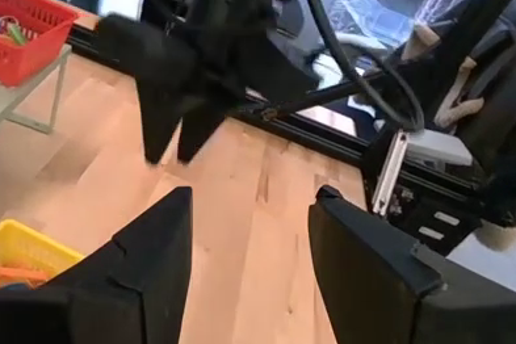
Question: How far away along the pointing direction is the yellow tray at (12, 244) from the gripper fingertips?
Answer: 0.251 meters

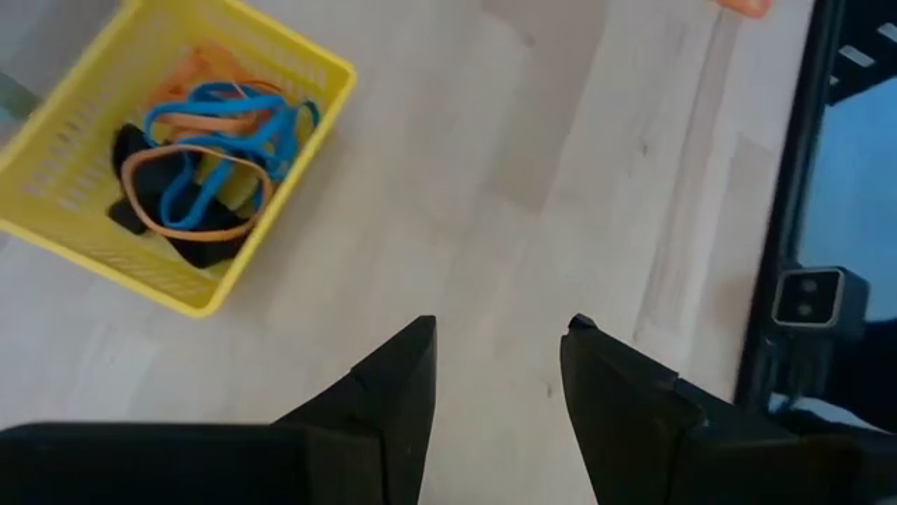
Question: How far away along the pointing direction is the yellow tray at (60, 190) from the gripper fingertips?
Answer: 0.122 meters

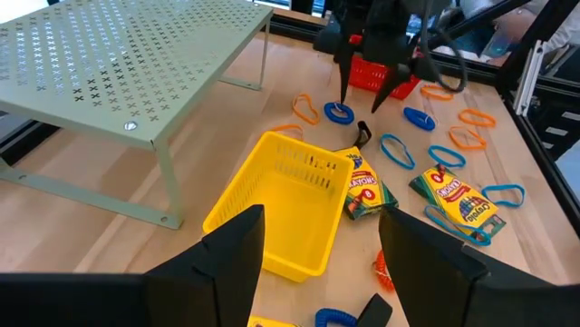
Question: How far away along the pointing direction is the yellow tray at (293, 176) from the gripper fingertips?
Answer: 0.264 meters

